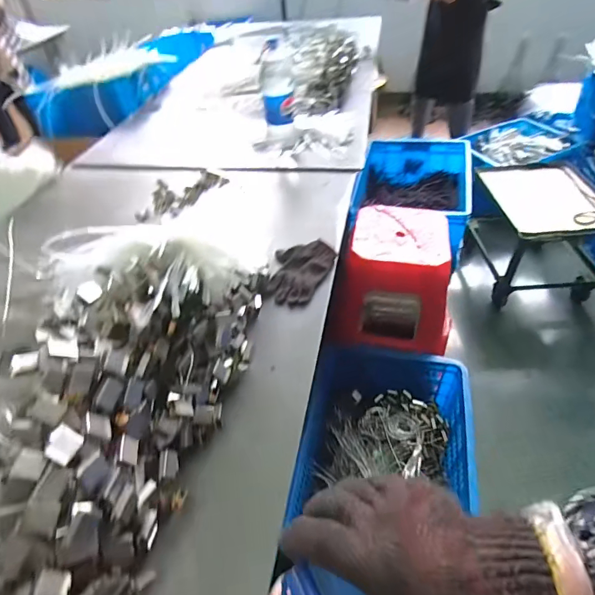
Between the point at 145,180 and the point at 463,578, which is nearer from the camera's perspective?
the point at 463,578

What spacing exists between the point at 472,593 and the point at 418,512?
0.051m

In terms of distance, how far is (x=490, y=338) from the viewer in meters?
1.653

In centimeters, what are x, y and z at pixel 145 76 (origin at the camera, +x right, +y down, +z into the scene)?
(-67.1, -97.5, 175.4)

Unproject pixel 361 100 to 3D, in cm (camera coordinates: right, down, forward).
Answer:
(24.1, -74.0, 149.7)

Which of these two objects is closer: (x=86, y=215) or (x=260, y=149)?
(x=86, y=215)

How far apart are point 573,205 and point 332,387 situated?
1.136 m

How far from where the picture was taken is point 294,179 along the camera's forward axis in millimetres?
1245

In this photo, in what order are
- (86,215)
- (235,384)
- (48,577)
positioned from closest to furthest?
(48,577) < (235,384) < (86,215)

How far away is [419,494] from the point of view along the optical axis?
0.285 m

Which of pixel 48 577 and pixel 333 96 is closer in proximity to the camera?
pixel 48 577

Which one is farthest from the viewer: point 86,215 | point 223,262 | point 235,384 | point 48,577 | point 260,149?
point 260,149

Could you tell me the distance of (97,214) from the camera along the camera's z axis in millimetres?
1074

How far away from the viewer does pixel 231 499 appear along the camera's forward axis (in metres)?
0.594

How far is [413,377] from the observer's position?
1252 mm

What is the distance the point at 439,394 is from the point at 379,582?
3.567 ft

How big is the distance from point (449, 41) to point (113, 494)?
2.524 m

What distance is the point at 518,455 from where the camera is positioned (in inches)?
57.20

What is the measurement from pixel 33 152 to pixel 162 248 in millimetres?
965

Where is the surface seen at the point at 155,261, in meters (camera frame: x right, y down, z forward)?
(-0.226, -0.058, 0.632)

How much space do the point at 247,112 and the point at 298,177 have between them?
1.864ft

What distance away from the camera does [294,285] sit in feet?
2.845

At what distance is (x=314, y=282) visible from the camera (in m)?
0.868
